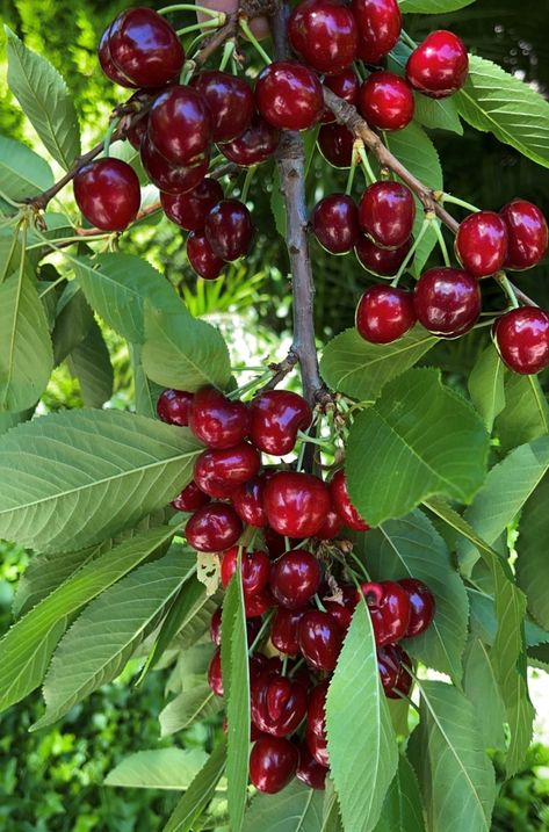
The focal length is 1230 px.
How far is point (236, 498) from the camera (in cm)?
46.2
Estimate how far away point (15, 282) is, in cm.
46.4
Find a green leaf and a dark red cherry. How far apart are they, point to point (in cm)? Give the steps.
Green leaf: pixel (414, 448), depth ≈ 38.6 cm
Dark red cherry: pixel (180, 125), depth ≈ 40.0 cm
Offset across the image ≈ 12.8 cm
Depth offset = 40.0 - 38.6 = 1.4 cm
Straight-line distance = √(offset across the image² + depth offset²) = √(12.8² + 1.4²) = 12.9 cm
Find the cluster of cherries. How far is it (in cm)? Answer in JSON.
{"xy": [287, 572], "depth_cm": 44.8}
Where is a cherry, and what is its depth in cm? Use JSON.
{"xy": [108, 194], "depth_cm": 43.2}
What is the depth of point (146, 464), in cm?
47.0
